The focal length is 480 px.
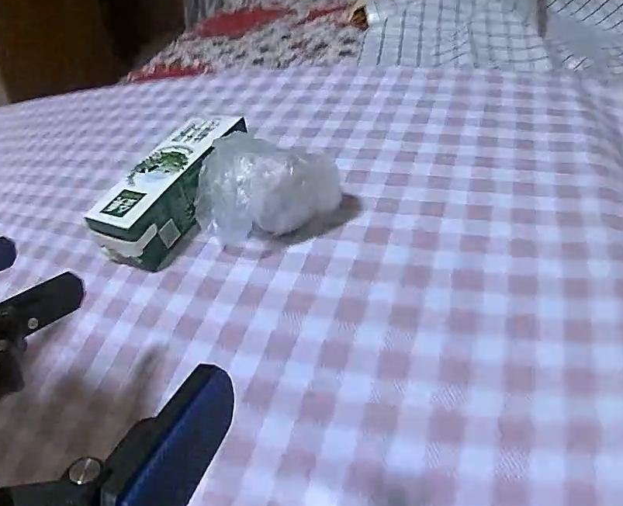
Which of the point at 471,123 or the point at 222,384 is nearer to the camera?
the point at 222,384

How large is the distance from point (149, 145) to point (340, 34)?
1.041 m

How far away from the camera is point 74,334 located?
269 mm

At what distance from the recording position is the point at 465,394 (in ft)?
0.638

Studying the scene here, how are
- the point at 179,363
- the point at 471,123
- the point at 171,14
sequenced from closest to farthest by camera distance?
the point at 179,363 → the point at 471,123 → the point at 171,14

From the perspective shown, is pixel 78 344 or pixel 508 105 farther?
pixel 508 105

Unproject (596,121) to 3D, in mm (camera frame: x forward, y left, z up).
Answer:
(339, -236, 112)

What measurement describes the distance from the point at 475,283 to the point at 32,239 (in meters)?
0.350

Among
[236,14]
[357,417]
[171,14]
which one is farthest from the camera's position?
[171,14]

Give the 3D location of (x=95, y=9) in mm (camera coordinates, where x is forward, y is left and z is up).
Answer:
(2562, 1489, 1483)

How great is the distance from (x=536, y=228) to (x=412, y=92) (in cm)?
20.8

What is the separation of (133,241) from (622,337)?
27.8cm

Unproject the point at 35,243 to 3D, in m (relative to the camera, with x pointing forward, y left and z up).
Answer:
(0.352, 0.236, 0.005)

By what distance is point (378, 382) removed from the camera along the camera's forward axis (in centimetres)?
20.9

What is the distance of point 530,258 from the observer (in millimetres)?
243

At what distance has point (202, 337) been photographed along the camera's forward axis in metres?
0.250

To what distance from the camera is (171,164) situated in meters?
0.315

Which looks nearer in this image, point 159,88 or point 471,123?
point 471,123

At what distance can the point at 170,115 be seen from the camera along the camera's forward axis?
0.473 meters

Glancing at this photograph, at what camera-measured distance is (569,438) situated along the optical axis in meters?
0.165

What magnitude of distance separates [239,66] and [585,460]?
129.4 centimetres

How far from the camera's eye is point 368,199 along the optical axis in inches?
12.17

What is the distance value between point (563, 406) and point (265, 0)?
81.30 inches
